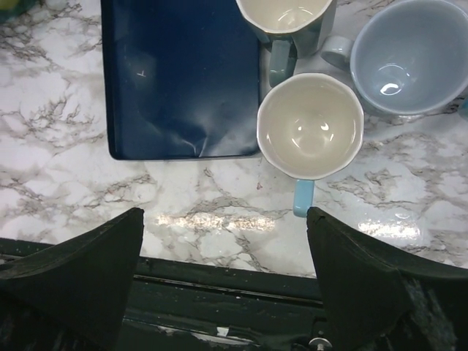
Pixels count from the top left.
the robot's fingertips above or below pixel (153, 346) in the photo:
above
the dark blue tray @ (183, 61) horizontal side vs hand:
left
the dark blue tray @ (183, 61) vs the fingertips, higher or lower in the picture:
higher
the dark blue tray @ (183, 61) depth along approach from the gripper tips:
0.267 metres
